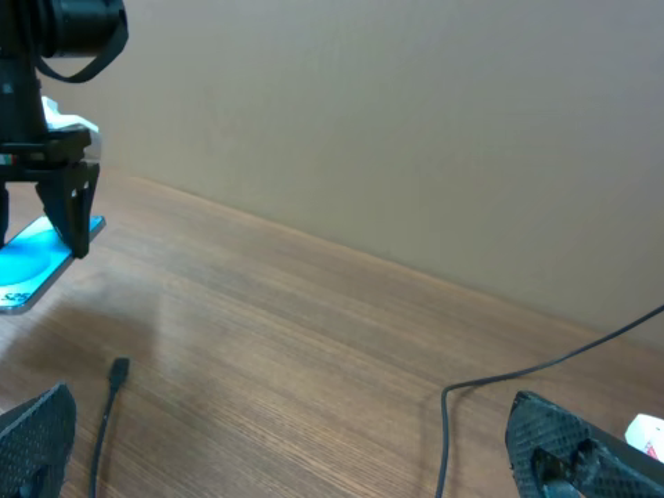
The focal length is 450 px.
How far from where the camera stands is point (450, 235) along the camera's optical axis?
0.609m

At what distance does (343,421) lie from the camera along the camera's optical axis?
1.155 feet

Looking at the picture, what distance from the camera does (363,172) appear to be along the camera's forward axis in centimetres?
62.5

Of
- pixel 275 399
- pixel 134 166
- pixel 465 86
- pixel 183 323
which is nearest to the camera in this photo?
pixel 275 399

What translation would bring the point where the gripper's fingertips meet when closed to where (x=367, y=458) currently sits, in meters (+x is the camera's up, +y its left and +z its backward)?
(-0.116, -0.033, -0.231)

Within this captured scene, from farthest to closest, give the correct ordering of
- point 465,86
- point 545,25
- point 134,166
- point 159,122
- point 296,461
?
1. point 134,166
2. point 159,122
3. point 465,86
4. point 545,25
5. point 296,461

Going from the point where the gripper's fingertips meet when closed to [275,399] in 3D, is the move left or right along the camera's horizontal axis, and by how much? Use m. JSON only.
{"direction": "left", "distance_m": 0.037}

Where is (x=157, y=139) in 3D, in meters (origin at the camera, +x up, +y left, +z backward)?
(0.188, 0.299, -0.741)

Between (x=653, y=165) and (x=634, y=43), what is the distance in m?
0.127

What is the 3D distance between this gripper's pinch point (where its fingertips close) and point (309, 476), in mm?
237

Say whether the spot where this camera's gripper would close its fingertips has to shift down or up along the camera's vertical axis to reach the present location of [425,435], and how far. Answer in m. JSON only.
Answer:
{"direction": "down", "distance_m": 0.111}

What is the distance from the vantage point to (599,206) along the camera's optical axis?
535mm

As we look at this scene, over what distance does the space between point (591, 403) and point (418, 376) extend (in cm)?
16.6

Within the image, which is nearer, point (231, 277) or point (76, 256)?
point (76, 256)

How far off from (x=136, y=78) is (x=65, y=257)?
19.02 inches

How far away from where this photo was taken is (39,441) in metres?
0.077

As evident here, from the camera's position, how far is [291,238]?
653 mm

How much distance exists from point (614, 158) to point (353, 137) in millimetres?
300

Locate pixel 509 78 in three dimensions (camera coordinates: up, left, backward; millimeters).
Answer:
(193, -199, -524)

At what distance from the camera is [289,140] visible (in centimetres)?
65.0

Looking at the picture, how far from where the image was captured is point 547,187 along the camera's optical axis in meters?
0.548

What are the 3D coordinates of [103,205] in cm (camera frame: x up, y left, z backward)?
(6.4, 33.9, -63.4)

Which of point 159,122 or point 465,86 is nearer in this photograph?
point 465,86

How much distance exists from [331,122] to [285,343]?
12.95 inches

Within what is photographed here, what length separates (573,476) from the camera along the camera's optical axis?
7.8 cm

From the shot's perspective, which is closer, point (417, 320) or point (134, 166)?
point (417, 320)

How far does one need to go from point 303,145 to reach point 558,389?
429mm
